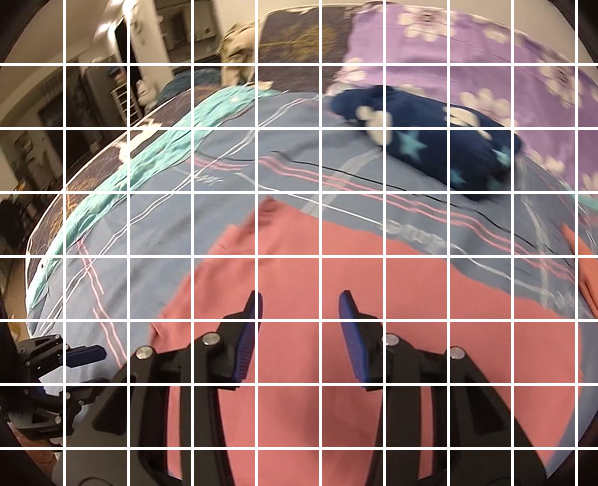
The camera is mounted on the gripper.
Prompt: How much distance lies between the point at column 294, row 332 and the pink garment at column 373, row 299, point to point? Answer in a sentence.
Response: The estimated distance from the pink garment at column 373, row 299 to the point at column 294, row 332 is 69 mm.

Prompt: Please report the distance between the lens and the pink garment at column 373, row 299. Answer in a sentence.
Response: From the lens, the pink garment at column 373, row 299 is about 175 mm away.

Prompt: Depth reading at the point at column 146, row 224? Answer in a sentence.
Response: Measured from the camera, the point at column 146, row 224 is 324 mm away.

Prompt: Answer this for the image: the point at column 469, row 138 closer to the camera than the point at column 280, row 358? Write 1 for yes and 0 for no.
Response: 0

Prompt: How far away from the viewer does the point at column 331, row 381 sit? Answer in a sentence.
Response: Seen from the camera, the point at column 331, row 381 lies at a depth of 138 mm.

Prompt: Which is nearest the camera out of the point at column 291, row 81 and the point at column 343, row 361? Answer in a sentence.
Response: Looking at the point at column 291, row 81 and the point at column 343, row 361, what sits nearer the lens is the point at column 343, row 361.

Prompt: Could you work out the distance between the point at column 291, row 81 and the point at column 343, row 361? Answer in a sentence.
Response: The actual distance between the point at column 291, row 81 and the point at column 343, row 361 is close to 1034 mm.

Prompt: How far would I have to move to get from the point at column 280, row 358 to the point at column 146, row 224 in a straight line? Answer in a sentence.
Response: The distance from the point at column 280, row 358 to the point at column 146, row 224 is 316 mm.

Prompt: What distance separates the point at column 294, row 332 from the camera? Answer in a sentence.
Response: By my estimate, the point at column 294, row 332 is 168 mm from the camera.

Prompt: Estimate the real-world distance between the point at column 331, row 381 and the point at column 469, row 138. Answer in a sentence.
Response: The point at column 331, row 381 and the point at column 469, row 138 are 332 mm apart.

